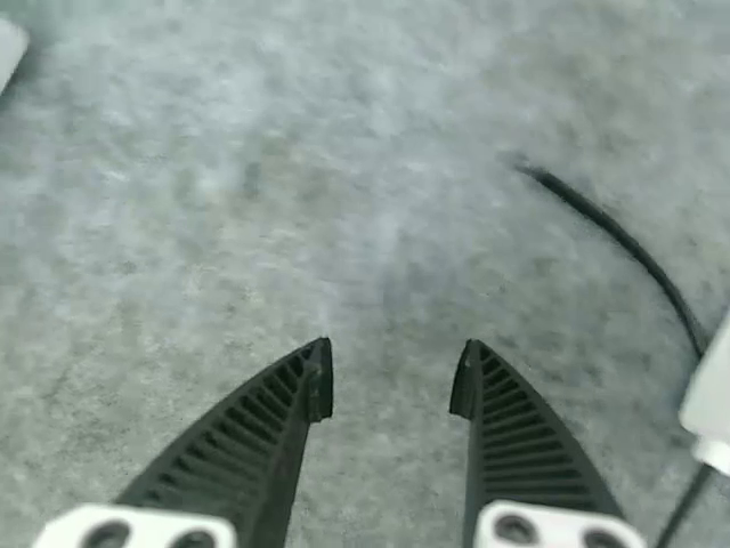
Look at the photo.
Query: Quick one: depth of the spot at pixel (671,191)? Use a full sentence.
Result: The spot at pixel (671,191) has a depth from the camera of 7 inches.
Query: What distance is the spot at pixel (331,210) from the camera at? Use a full sentence.
Result: The spot at pixel (331,210) has a depth from the camera of 7 inches.
Query: From the spot at pixel (184,316), how far is the spot at pixel (187,395)? Reply in plain English.
Result: Straight-line distance, the spot at pixel (184,316) to the spot at pixel (187,395): 1 inch.
